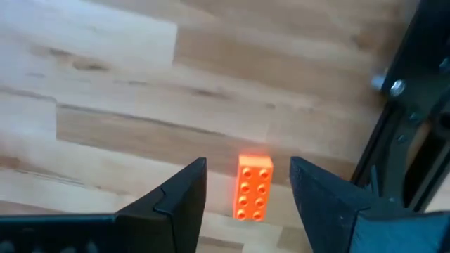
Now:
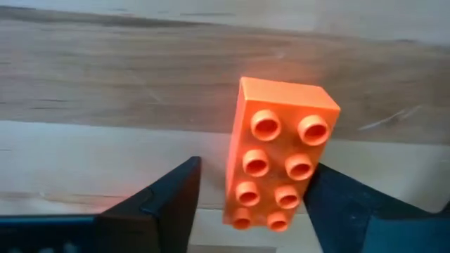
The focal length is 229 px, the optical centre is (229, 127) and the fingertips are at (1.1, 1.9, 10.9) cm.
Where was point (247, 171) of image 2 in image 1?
[242, 191]
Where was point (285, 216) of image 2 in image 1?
[260, 212]
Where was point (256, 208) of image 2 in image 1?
[247, 208]
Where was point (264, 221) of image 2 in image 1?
[251, 215]
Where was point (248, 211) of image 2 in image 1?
[244, 210]
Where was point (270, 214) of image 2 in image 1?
[253, 211]
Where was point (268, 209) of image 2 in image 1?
[252, 209]
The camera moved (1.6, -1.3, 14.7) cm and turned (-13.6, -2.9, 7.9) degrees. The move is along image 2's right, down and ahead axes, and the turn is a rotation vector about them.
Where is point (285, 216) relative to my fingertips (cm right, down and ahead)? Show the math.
In image 1: (260, 212)
Lens distortion: small
With the camera's turn undone = (260, 212) rotated by (13.6, 2.9, -7.9) degrees = (277, 149)
Disparity in y = 149 − 216 = -67 px
Pixels from centre = 149 − 127 = 22 px
Depth = (focal length × move down − pixels from centre × move ahead) / disparity = (229 × (-1.3) − 22 × 14.7) / (-67) = (-297.7 − 323.4) / (-67) = -621.1 / (-67) = 9.3 cm
Right of the camera = (x − centre x) × depth / focal length = (285 − 229) × 9.3 / 229 = 2.3 cm
Down from the camera = (y − centre y) × depth / focal length = (216 − 127) × 9.3 / 229 = 3.6 cm
From the fingertips = (right, down, depth) − fingertips = (2.3, 3.6, 9.3) − (1.1, 1.9, 10.9) = (1.2, 1.7, -1.6) cm
Would the fingertips close on that exact spot? maybe
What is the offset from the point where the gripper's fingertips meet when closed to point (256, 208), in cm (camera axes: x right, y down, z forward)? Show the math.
In image 1: (247, 208)
Lens distortion: small
With the camera's turn undone = (247, 208) rotated by (13.6, 2.9, -7.9) degrees = (264, 147)
Disparity in y = 147 − 208 = -61 px
Pixels from centre = 147 − 127 = 20 px
Depth = (focal length × move down − pixels from centre × move ahead) / disparity = (229 × (-1.3) − 20 × 14.7) / (-61) = (-297.7 − 294) / (-61) = -591.7 / (-61) = 9.7 cm
Right of the camera = (x − centre x) × depth / focal length = (256 − 229) × 9.7 / 229 = 1.1 cm
Down from the camera = (y − centre y) × depth / focal length = (208 − 127) × 9.7 / 229 = 3.4 cm
From the fingertips = (right, down, depth) − fingertips = (1.1, 3.4, 9.7) − (1.1, 1.9, 10.9) = (0.0, 1.5, -1.2) cm
Would the fingertips close on that exact spot? maybe
